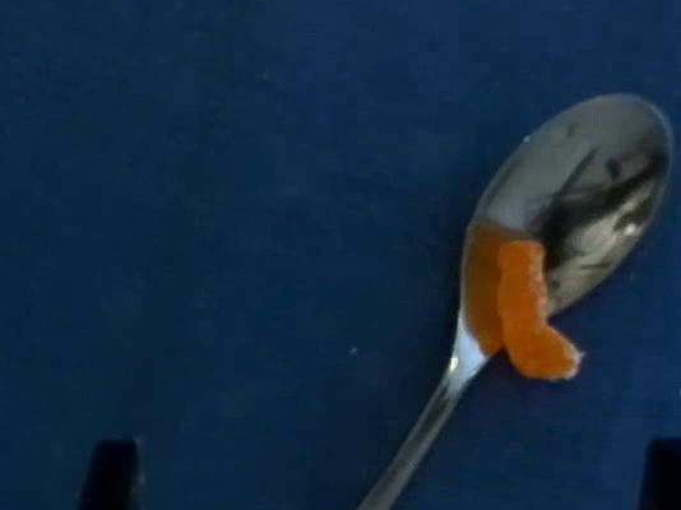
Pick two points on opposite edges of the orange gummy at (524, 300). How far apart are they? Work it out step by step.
Physical size ≈ 3.2 cm
Edges: (503, 242), (552, 378)
Size in the image = √((552 − 503)² + (378 − 242)²) = 145 px
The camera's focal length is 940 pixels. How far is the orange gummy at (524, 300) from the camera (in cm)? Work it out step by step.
Depth = focal length × physical size / size in the image = 940 × 3.2 / 145 = 20.7 cm
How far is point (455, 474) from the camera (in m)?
0.220
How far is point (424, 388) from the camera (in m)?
0.217
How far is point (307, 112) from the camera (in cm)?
20.9
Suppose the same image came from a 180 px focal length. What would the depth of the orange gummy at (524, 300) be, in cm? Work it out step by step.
Depth = focal length × physical size / size in the image = 180 × 3.2 / 145 = 4.0 cm
